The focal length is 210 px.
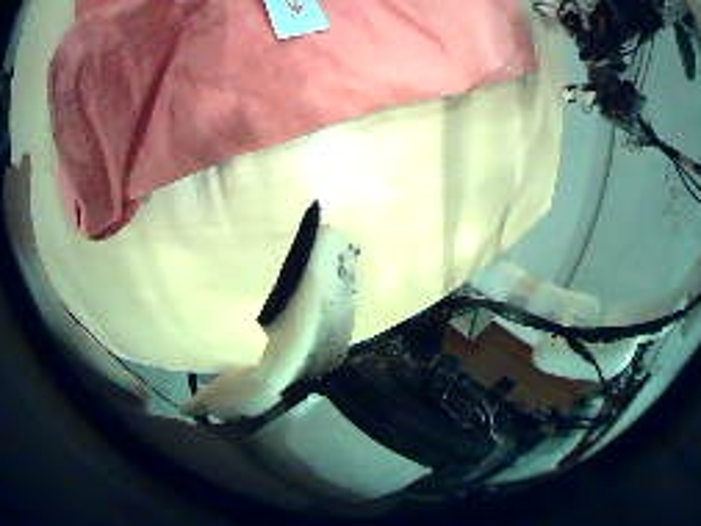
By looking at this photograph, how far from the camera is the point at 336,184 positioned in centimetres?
18.4

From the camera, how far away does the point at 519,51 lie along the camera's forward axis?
0.475ft

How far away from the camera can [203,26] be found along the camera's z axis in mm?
53

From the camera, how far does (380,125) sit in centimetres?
16.1

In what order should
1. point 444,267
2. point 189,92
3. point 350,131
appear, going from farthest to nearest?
point 444,267
point 350,131
point 189,92

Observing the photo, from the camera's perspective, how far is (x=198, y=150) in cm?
11.0

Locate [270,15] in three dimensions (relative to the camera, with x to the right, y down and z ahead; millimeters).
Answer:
(-56, -126, 57)

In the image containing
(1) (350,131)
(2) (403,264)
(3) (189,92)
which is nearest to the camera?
(3) (189,92)

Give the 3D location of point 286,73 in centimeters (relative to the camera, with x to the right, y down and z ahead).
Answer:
(-4.5, -10.6, 8.9)

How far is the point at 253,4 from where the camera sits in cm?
5.1

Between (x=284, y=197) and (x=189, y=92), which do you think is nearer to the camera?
(x=189, y=92)

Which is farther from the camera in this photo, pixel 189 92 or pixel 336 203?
pixel 336 203

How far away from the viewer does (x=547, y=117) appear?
0.271 m

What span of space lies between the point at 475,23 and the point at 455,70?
9.6cm

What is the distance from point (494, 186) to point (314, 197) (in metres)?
0.294

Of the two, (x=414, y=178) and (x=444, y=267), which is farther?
(x=444, y=267)

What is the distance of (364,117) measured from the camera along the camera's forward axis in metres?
0.151

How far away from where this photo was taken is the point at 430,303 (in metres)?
0.394

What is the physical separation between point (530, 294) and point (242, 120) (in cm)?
53.6

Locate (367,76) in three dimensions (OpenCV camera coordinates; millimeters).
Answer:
(9, -124, 103)

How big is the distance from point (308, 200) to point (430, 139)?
0.476 ft

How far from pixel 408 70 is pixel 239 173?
0.531ft

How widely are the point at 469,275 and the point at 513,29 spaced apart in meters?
0.468
